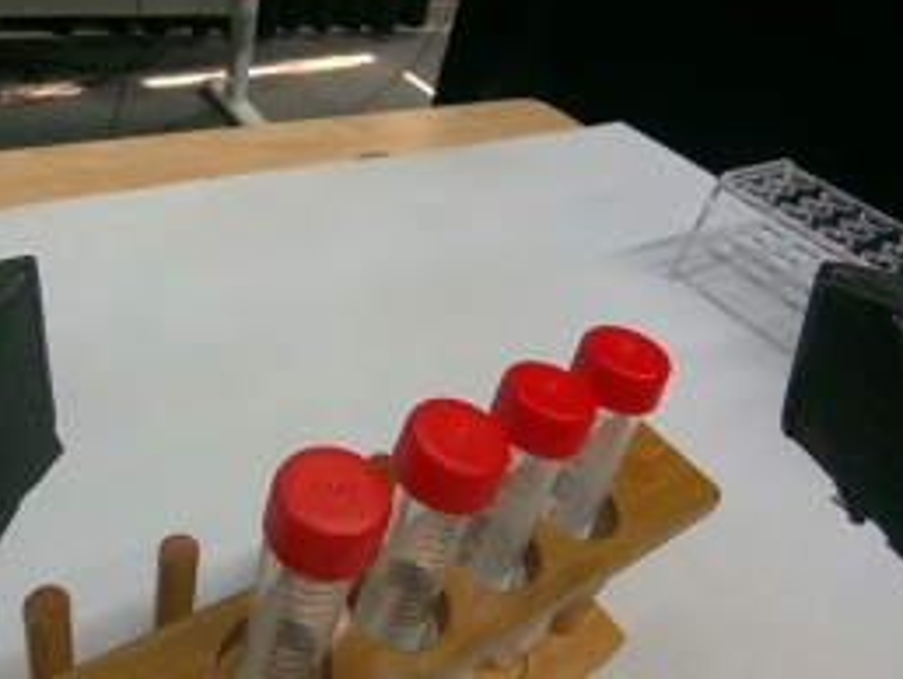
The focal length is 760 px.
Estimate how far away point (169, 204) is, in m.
0.431
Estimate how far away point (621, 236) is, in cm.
50.6
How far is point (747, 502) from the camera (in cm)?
32.7
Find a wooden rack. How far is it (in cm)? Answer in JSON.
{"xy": [663, 495], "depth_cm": 20.5}
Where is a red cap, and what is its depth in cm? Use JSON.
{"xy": [453, 453], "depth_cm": 13.9}
